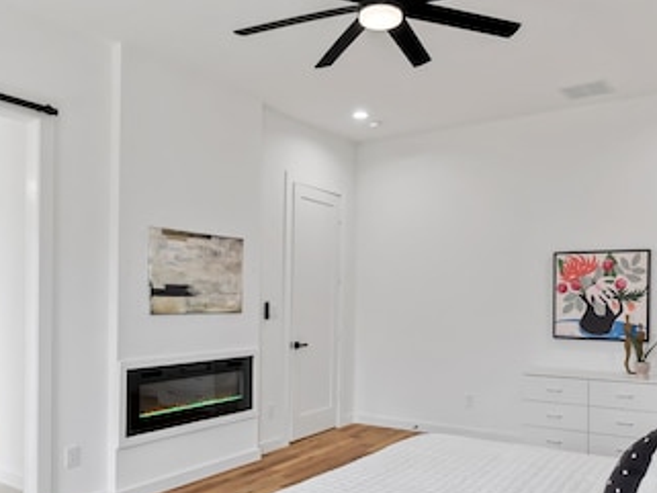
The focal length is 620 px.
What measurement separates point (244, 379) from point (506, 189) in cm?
276

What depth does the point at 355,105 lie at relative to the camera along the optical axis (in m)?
5.12

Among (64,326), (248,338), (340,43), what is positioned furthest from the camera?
(248,338)

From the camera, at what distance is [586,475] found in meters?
2.45

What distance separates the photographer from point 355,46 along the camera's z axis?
12.9ft

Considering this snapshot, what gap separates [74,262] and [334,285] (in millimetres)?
2778

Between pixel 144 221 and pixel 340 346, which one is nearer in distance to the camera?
pixel 144 221

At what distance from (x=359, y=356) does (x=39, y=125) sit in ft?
12.1

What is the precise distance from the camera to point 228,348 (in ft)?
14.9

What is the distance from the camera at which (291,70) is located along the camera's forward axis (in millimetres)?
4348

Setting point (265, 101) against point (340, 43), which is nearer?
point (340, 43)

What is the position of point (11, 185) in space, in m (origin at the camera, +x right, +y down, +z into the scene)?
(-2.11, -0.40, 4.20)

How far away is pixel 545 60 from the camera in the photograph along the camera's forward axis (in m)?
4.13

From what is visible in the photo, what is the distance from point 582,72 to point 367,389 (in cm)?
341

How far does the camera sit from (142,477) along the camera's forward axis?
3.88 m

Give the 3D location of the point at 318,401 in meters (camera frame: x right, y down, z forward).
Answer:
(-0.09, 1.46, 5.68)

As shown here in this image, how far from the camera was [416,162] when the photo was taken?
5956 millimetres

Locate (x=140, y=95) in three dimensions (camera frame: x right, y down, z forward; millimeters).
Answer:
(-1194, -947, 4054)

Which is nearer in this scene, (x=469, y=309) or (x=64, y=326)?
(x=64, y=326)

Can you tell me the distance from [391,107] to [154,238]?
2235 mm

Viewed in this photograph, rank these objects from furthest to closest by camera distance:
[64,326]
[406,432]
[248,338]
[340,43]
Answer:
[406,432] > [248,338] > [64,326] > [340,43]

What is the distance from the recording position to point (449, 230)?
571 centimetres

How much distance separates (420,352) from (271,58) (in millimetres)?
3015
